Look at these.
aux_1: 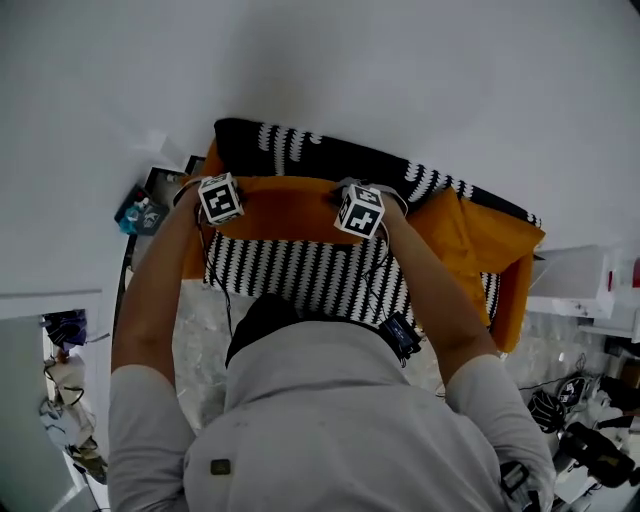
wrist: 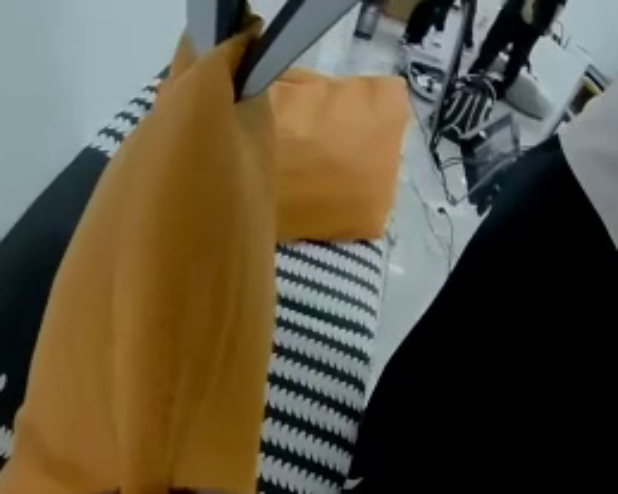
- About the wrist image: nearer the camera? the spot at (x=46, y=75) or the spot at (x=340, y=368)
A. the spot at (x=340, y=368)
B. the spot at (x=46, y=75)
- B.
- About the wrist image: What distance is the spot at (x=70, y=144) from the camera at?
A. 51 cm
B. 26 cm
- A.
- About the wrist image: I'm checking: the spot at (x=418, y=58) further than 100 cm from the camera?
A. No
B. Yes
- B.
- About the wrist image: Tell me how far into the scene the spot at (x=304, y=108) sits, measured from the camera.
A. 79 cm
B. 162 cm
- A.
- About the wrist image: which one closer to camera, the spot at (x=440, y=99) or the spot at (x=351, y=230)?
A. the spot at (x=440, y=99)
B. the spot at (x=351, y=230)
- B.
